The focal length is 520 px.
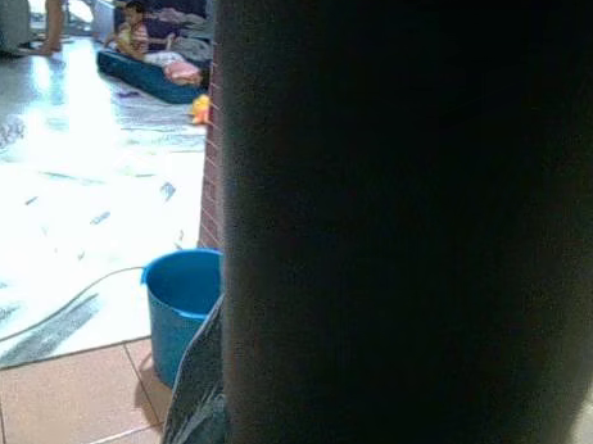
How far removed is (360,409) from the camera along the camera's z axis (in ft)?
0.211

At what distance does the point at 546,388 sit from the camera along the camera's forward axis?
64mm

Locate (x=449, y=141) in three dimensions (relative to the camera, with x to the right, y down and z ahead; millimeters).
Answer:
(14, -8, 49)

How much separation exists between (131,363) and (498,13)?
1240mm

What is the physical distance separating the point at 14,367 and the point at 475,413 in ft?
4.098

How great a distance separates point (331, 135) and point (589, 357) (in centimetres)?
4.3

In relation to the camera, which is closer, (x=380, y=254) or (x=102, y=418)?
(x=380, y=254)

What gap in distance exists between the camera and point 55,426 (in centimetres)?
99.7

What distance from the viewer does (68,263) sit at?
145.9 cm

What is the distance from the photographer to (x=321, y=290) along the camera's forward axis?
2.47 inches

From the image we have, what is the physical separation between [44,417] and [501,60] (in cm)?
115.9

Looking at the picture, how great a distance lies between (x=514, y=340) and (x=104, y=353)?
1252 millimetres

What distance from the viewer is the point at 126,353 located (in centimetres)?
119.8

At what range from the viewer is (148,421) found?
104.5cm

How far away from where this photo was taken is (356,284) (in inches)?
2.38

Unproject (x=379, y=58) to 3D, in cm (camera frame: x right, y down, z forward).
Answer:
(0.7, -1.5, 4.7)

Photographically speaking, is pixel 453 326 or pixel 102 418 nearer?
pixel 453 326

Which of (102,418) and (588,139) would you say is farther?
(102,418)

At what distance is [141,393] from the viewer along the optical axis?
1.104 meters

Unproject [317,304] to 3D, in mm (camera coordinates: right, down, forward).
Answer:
(3, 10, 63)
